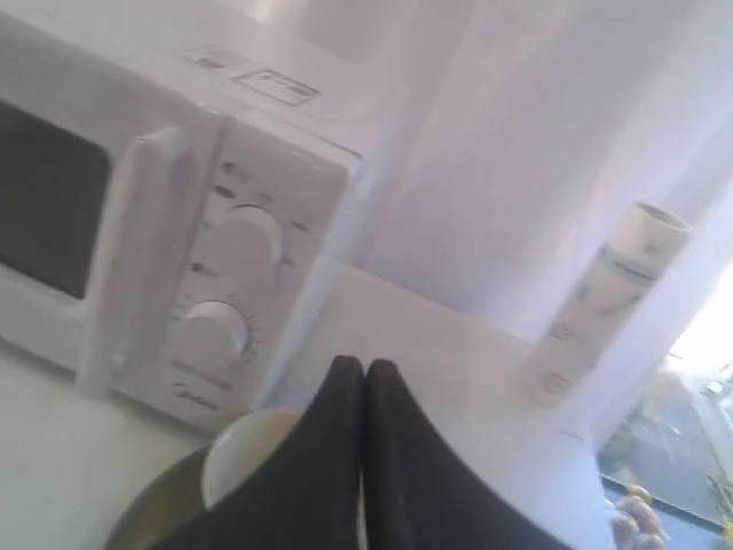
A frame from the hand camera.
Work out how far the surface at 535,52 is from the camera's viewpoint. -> The surface at 535,52 sits 687mm from the camera.
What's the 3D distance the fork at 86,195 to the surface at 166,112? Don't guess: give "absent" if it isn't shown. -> absent
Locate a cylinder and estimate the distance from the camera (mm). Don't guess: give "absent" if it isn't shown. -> 607,292, 612mm
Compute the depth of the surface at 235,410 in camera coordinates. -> The camera sees the surface at 235,410 at a depth of 435mm.
